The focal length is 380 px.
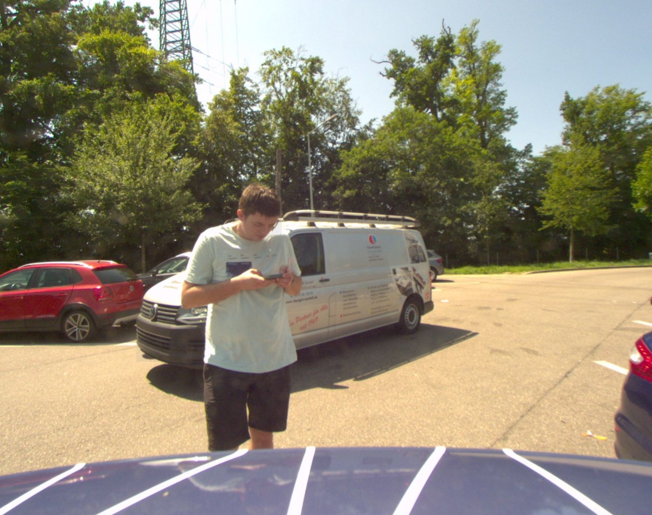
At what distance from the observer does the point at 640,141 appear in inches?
1548

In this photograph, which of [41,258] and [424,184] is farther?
[424,184]

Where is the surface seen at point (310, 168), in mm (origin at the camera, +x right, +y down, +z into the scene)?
(-1292, -6959, 30037)

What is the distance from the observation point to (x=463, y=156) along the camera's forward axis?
98.2 feet

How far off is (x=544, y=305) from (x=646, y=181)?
23.3m

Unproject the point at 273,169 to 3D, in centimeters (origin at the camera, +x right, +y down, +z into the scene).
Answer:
(-416, -688, 2985)

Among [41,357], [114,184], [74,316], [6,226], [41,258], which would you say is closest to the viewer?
[41,357]

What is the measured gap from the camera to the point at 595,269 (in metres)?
23.1

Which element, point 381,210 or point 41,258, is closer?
point 41,258

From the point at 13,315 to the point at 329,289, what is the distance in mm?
5903

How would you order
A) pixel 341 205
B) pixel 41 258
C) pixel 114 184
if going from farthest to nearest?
pixel 341 205
pixel 41 258
pixel 114 184

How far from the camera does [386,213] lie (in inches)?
1131

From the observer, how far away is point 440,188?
87.7 ft

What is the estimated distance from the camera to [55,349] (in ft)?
22.7

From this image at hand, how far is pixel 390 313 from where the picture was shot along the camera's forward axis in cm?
644

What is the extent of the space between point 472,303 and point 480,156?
2324cm

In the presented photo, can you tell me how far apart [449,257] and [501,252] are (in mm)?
6490

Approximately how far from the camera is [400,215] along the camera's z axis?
29045 millimetres

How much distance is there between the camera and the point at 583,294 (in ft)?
41.9

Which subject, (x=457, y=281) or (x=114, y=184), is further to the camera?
(x=457, y=281)

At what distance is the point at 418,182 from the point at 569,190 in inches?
424

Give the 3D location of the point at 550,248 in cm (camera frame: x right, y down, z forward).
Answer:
(2030, -83, 3564)

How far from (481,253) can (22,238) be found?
31.7 metres
